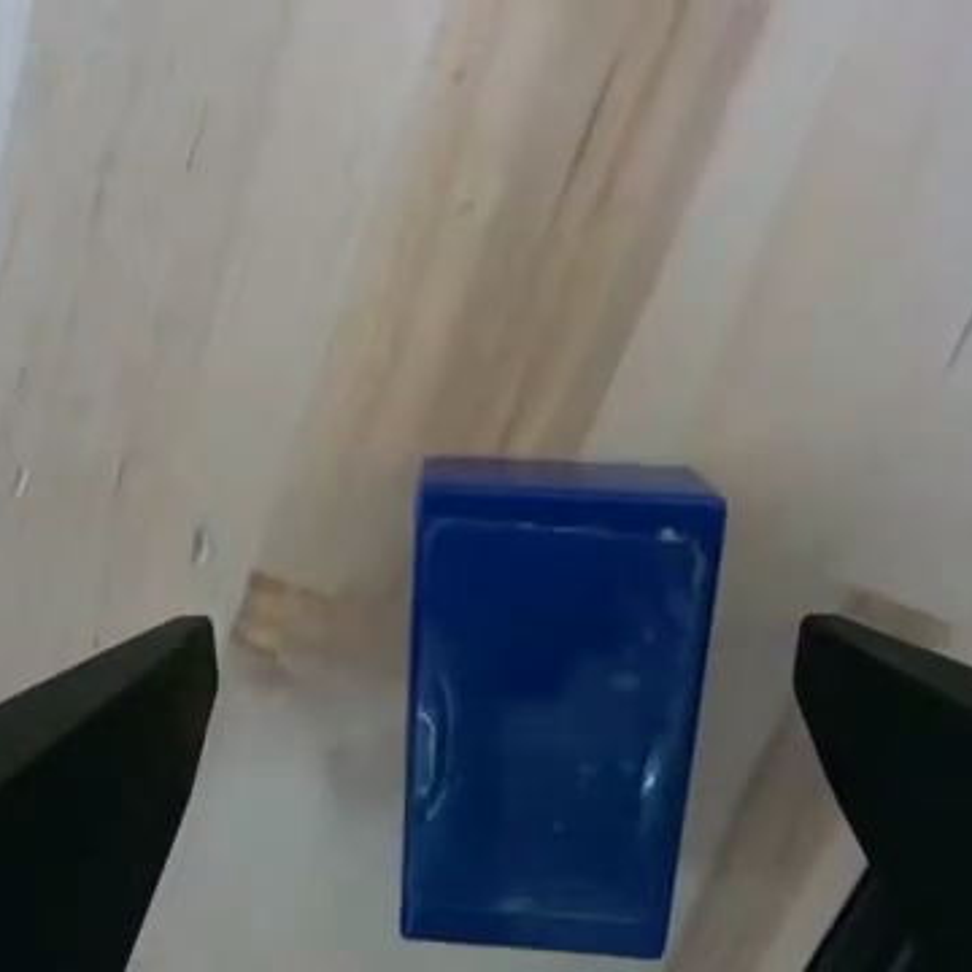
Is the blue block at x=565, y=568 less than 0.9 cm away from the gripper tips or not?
no
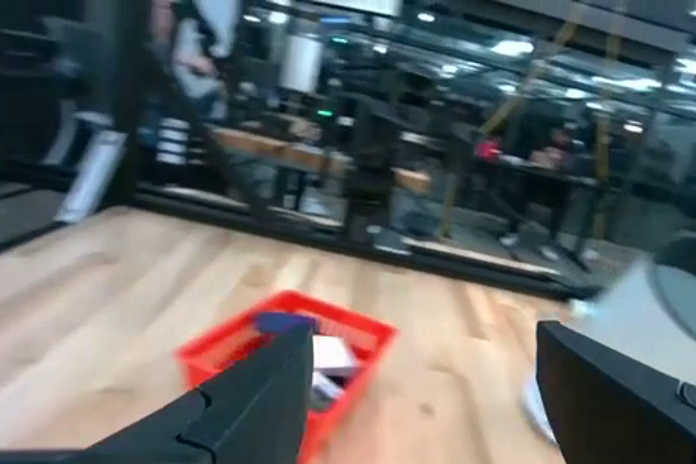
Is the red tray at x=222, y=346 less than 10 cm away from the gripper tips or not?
no
